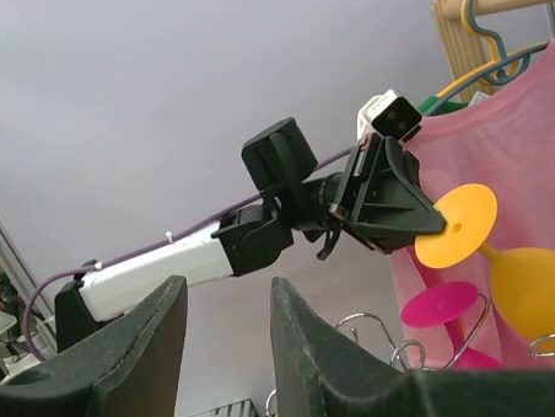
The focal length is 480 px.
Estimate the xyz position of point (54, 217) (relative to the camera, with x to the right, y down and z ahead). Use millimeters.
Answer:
(-416, 16, 866)

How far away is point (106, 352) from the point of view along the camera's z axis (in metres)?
0.084

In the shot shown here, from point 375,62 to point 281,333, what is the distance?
73.2cm

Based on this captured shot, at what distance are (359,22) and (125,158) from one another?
44.5 centimetres

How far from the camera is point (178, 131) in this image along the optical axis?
31.97 inches

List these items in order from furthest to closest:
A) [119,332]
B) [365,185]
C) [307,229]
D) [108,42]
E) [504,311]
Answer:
[108,42] → [307,229] → [365,185] → [504,311] → [119,332]

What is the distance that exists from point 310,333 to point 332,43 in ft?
2.389

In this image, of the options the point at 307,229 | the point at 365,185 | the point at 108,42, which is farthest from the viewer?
the point at 108,42

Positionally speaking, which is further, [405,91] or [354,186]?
[405,91]

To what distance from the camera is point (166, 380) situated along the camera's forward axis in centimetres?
11.0

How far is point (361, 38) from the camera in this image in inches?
29.93

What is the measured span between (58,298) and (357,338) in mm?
588

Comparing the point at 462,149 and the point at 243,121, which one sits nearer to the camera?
the point at 462,149

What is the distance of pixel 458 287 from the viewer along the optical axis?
0.471 m

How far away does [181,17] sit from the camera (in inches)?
29.73

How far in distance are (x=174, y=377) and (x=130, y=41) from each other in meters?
0.746

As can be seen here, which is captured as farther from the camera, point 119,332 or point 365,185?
point 365,185

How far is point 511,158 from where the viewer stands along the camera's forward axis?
58.2 cm

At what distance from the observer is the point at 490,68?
0.575 meters

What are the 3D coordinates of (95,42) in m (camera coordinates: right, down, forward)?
(-0.298, -0.271, 0.769)

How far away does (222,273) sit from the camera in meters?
0.534

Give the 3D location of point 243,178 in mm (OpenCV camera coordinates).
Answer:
(-59, -51, 835)

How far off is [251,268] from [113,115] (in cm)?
43.4
